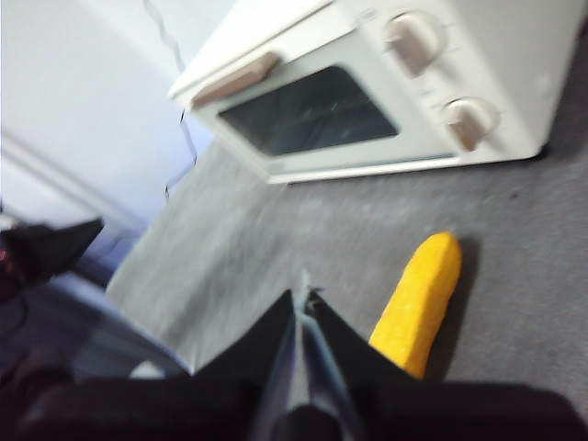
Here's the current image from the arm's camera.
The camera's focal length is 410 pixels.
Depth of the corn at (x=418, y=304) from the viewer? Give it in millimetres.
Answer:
294 millimeters.
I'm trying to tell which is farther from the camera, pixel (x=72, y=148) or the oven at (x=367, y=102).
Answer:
Pixel (x=72, y=148).
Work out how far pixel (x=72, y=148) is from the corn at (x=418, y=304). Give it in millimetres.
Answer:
1705 millimeters.
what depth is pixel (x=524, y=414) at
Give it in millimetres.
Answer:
53 millimeters.
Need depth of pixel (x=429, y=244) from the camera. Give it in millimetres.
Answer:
326 millimeters.
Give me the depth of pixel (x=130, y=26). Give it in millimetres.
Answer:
1545 millimeters.
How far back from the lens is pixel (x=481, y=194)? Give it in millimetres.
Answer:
352 millimeters.
